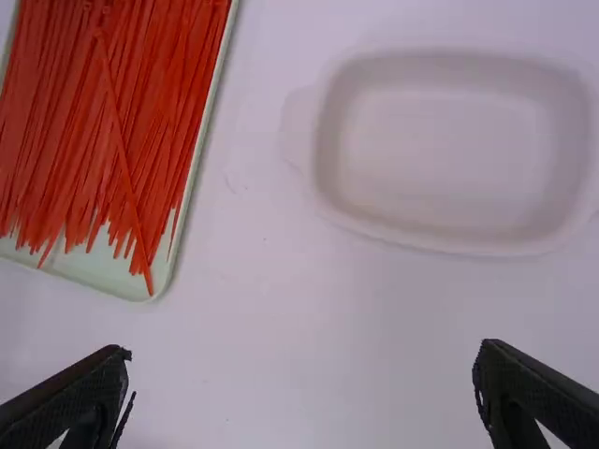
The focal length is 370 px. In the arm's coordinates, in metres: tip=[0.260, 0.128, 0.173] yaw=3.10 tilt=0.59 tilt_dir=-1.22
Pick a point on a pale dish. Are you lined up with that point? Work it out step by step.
Pale dish: at (449, 141)
Spot straight below the gripper: (368, 294)
Gap right in the image ≈ 0.066 m
Gap up in the image ≈ 0.119 m
Image right, in the arm's axes = (cos(yaw), sin(yaw)) = (cos(3.10), sin(3.10)) = (-0.999, 0.042)
Image up, in the arm's axes = (-sin(yaw), cos(yaw)) = (-0.042, -0.999)
Move = gap right * image right + gap up * image up = 0.066 * (-0.999, 0.042) + 0.119 * (-0.042, -0.999) = (-0.071, -0.116) m
Goal = tip + move = (0.260, 0.128) + (-0.071, -0.116) = (0.189, 0.012) m
Distance to move = sqrt((-0.071)^2 + (-0.116)^2) = 0.136 m
Lined up (within 0.02 m)? 0.136 >= 0.02, so no
